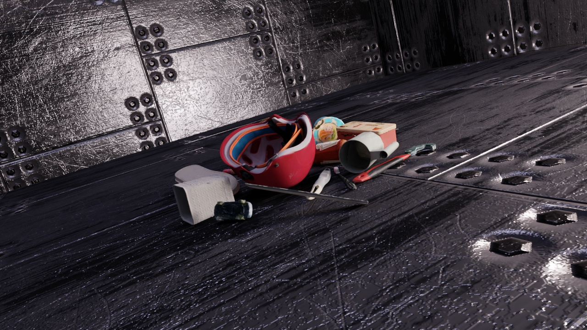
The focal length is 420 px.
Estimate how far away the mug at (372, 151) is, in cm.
103.4
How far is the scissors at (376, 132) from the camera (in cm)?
131.8
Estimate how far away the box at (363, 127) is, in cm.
122.2
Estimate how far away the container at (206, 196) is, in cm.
99.3
